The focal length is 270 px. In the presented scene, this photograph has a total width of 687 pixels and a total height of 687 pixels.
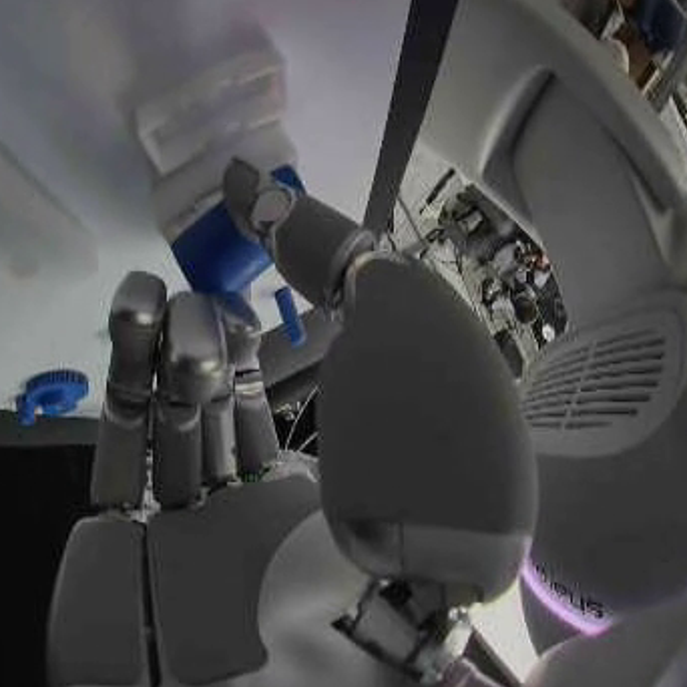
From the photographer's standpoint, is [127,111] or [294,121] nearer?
[127,111]

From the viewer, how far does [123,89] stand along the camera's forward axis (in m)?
0.05

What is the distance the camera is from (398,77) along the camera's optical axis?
11.6cm

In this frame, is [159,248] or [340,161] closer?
[159,248]

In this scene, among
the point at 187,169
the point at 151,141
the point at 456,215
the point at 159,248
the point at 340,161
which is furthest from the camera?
the point at 456,215

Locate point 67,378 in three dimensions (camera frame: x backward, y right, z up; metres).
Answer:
(-0.145, -0.227, -0.030)

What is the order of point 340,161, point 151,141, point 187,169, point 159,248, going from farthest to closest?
point 340,161
point 159,248
point 187,169
point 151,141

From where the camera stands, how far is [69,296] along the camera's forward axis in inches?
3.90

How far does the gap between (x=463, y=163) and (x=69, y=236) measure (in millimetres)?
366

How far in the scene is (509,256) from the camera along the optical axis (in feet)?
7.52

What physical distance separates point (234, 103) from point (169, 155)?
3.1 cm

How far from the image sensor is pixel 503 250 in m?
2.29

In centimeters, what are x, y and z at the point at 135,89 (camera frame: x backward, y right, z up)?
(-5.5, -6.6, 6.9)

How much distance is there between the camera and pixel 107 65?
4.2cm

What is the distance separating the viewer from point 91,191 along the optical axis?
0.07 m

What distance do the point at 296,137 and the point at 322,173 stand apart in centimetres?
3.4

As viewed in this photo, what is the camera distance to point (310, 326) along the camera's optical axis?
1.370ft

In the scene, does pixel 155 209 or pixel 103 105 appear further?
pixel 155 209

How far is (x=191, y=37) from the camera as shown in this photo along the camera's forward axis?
0.176 ft

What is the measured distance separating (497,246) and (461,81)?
2462mm

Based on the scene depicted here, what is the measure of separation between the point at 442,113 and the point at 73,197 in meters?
0.34

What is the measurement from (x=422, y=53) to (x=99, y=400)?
39.8 centimetres

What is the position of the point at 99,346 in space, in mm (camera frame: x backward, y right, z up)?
(-153, -189, -5)
